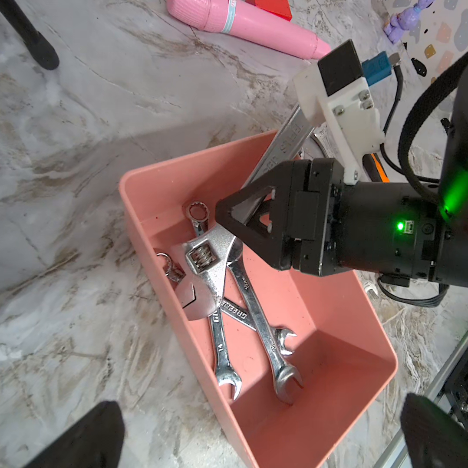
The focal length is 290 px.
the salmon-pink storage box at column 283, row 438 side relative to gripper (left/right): right
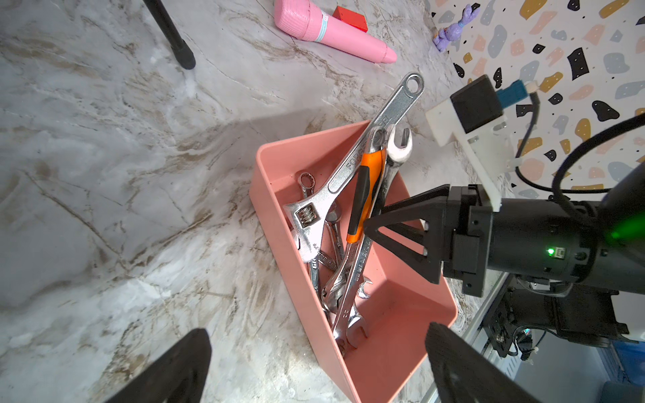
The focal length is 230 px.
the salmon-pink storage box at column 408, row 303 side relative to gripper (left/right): right
